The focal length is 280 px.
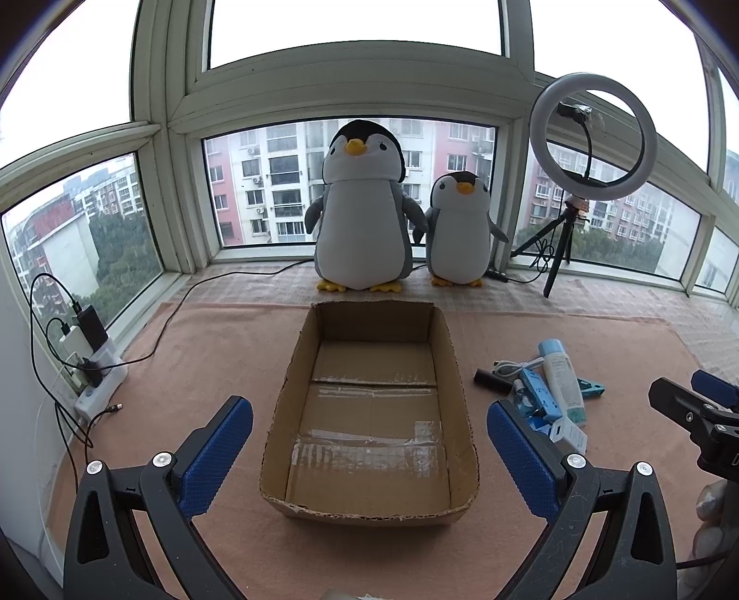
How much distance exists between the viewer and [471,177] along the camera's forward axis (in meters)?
0.431

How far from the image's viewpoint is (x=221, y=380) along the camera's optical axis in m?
0.341

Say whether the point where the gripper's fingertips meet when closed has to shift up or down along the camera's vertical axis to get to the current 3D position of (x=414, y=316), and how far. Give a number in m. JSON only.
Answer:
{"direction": "up", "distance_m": 0.032}

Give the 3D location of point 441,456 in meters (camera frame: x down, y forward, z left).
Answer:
(0.145, 0.258, -0.072)

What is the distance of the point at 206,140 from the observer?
46.9cm

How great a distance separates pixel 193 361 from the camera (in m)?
0.365

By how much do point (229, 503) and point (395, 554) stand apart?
0.543ft

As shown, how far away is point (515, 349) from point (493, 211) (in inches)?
12.24

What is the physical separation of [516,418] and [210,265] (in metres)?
0.714

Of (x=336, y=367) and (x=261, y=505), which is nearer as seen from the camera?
(x=261, y=505)

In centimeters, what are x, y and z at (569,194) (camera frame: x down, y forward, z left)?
(-24.2, 43.2, -40.1)

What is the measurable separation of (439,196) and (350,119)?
0.792 feet

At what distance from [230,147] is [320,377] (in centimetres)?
53.7

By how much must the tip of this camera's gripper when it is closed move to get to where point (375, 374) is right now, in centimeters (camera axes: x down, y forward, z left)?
(4.0, 21.9, -0.6)

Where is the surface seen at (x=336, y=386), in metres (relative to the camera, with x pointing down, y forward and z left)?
(0.087, 0.336, 0.041)

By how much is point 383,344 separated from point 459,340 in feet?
0.374

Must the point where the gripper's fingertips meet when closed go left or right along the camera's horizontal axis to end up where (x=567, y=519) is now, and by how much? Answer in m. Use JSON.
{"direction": "right", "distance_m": 0.047}

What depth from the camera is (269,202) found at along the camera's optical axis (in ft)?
1.913

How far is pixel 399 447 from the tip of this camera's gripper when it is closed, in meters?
0.174

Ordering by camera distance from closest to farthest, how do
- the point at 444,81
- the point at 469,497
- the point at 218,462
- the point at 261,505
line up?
the point at 218,462
the point at 469,497
the point at 261,505
the point at 444,81

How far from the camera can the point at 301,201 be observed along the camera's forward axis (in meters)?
0.582

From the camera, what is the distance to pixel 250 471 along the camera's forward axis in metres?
0.243

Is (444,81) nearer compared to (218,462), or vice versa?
(218,462)

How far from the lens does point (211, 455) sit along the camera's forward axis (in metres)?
0.072

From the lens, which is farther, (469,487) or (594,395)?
(594,395)

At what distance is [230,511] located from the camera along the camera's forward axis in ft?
0.666

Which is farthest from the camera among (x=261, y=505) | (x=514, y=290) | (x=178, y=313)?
(x=514, y=290)
